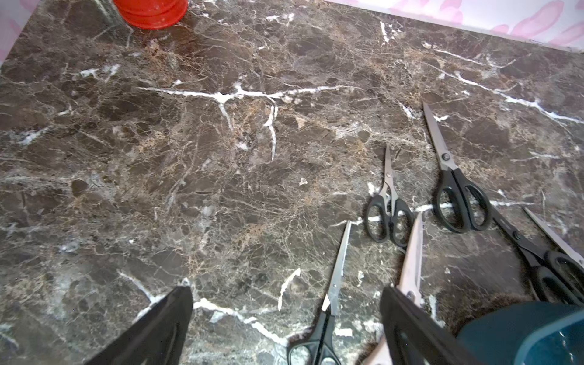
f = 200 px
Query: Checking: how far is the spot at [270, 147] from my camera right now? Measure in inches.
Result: 9.8 inches.
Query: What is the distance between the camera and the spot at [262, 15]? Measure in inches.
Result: 12.0 inches.
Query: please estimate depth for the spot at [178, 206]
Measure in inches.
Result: 8.6 inches.
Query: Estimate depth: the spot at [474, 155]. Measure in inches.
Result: 11.0 inches.
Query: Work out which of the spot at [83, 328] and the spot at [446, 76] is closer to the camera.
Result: The spot at [83, 328].
